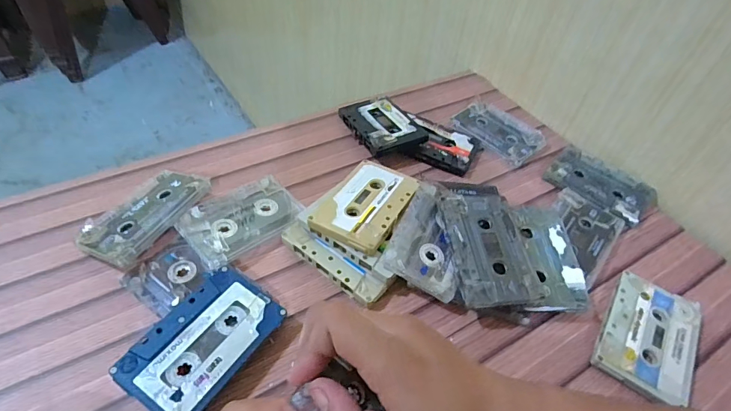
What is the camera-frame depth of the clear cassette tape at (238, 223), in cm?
37.3
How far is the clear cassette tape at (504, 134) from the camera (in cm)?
49.7
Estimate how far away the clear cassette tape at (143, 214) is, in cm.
35.8
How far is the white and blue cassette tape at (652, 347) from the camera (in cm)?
33.1
